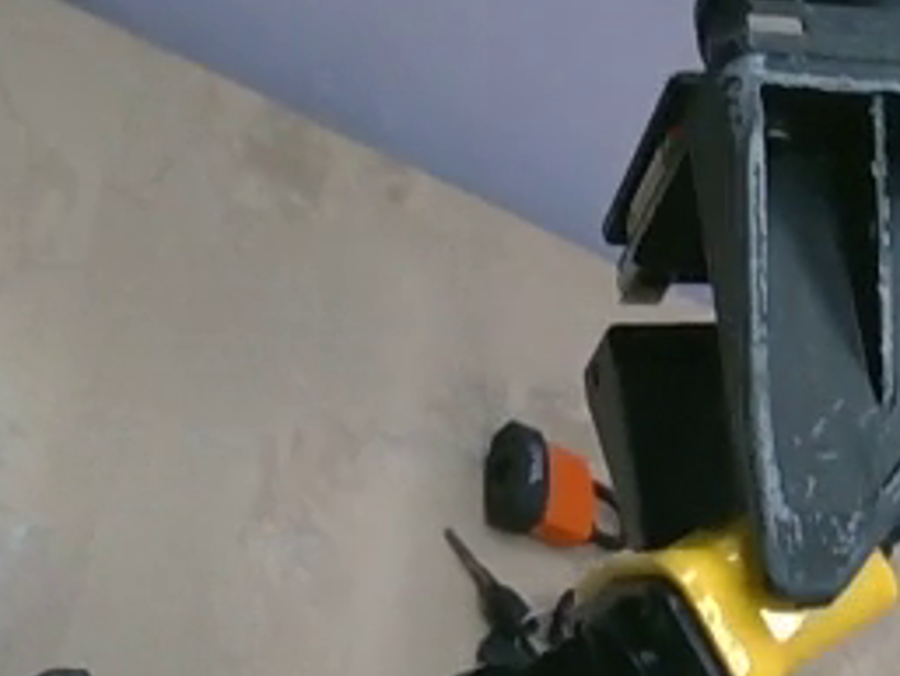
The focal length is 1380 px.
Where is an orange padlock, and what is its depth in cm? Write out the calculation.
Location: (565, 495)
Edges: (540, 540), (565, 448)
Span in the image = √((565 − 540)² + (540 − 448)²) = 95 px
True span ≈ 4.1 cm
Distance from the camera = focal length × true span / span in the image = 1380 × 4.1 / 95 = 59.6 cm
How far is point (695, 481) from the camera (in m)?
0.259
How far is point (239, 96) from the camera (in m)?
0.612
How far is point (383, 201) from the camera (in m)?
0.631
